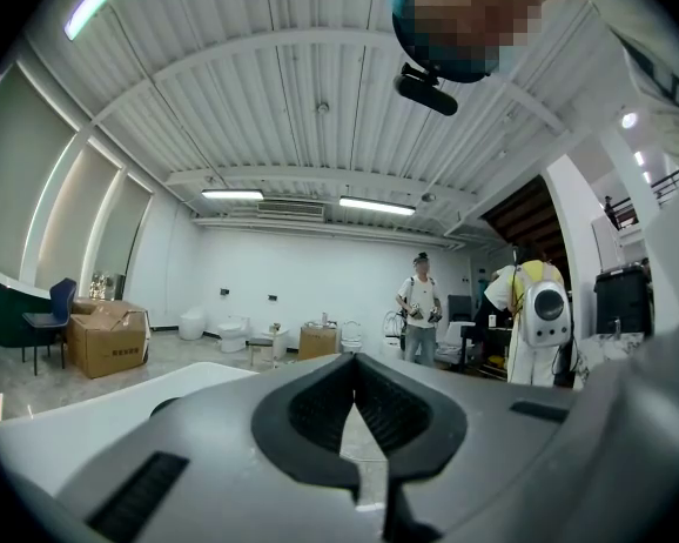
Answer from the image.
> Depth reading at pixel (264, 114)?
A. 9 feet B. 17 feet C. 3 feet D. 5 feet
D
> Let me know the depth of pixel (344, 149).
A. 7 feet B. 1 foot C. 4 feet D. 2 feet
A
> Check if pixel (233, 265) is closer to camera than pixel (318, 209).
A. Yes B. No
B
